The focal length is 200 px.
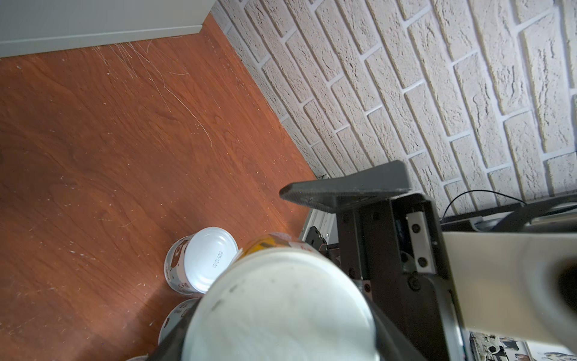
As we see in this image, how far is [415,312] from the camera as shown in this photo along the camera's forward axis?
11.7 cm

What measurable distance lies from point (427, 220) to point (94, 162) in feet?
1.13

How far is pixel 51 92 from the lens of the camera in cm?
23.5

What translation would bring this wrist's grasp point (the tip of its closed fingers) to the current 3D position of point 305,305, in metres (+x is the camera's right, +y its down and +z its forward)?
(0.008, -0.015, -0.027)

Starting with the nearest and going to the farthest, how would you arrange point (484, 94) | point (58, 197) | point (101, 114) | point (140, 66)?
1. point (58, 197)
2. point (101, 114)
3. point (140, 66)
4. point (484, 94)

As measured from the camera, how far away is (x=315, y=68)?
1.700 feet

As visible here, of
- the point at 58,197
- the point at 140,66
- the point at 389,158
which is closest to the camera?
the point at 58,197

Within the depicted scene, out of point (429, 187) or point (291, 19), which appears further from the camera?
point (429, 187)

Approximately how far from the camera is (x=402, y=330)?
0.12 metres

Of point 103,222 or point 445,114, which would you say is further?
point 445,114

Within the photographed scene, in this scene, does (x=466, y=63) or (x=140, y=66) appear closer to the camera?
(x=140, y=66)

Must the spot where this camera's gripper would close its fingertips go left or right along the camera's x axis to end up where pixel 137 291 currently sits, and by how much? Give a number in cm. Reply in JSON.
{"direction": "left", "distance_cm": 17.2}

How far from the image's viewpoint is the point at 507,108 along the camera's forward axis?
1.396 ft

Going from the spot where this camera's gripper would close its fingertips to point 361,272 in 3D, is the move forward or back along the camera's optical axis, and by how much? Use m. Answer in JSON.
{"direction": "forward", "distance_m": 0.056}

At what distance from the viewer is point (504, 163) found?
483 mm

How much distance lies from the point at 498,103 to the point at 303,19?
1.489ft

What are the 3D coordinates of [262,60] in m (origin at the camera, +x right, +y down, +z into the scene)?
(-0.058, -0.328, 0.556)

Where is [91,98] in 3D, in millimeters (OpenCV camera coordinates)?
(-247, -109, 261)

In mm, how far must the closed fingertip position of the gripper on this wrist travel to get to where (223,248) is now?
195

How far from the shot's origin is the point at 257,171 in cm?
44.8

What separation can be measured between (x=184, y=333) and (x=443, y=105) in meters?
0.60

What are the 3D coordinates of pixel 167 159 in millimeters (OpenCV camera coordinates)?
(-177, -41, 310)

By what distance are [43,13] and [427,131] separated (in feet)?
2.21

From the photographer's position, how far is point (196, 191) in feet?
1.08

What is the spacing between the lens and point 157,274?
0.26 m

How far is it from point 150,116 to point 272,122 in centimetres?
30.2

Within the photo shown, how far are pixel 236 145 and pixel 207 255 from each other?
0.781ft
